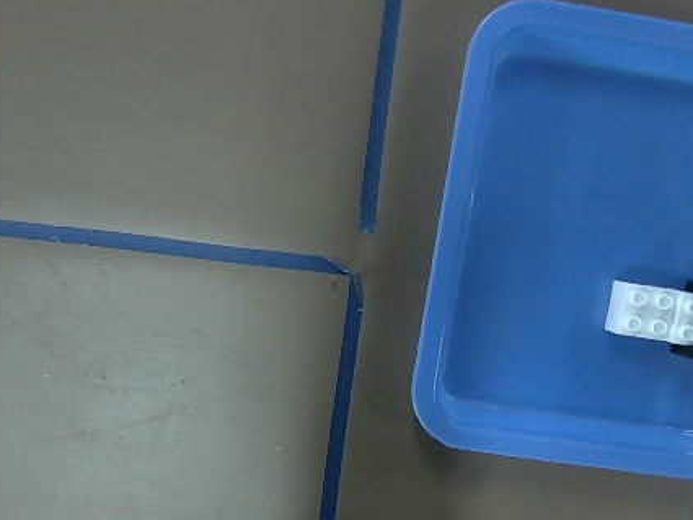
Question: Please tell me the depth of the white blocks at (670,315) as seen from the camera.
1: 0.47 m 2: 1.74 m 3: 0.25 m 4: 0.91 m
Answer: 1

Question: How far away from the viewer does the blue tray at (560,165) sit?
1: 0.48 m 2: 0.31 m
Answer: 1

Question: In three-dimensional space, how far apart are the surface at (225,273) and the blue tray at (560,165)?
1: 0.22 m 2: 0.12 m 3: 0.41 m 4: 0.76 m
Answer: 1

